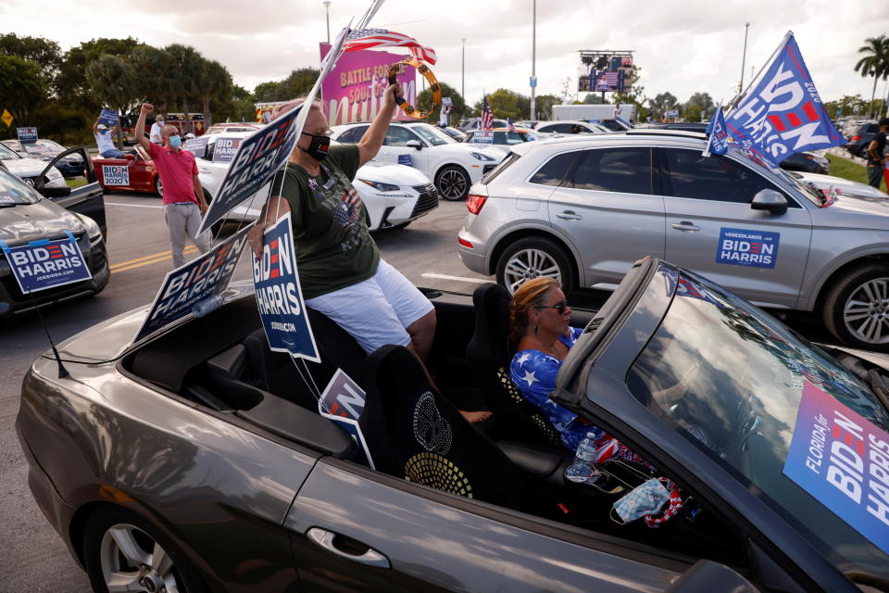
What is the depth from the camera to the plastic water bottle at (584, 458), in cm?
207.8
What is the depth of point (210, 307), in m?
2.643
